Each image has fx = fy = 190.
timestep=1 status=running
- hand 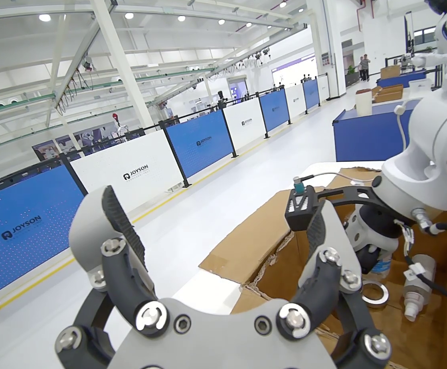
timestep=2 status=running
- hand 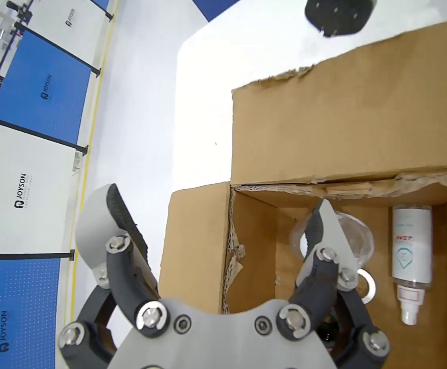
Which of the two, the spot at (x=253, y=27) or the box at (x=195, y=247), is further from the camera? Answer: spot at (x=253, y=27)
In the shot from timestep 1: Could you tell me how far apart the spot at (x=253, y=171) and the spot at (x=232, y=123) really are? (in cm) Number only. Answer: 129
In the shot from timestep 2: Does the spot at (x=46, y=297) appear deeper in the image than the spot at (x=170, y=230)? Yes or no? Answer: Yes
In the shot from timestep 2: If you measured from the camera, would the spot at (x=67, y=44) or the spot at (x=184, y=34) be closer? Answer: spot at (x=184, y=34)
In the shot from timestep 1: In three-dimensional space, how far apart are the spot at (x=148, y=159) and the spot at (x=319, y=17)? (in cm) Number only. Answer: 1031
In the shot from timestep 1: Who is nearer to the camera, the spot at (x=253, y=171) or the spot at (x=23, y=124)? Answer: spot at (x=253, y=171)
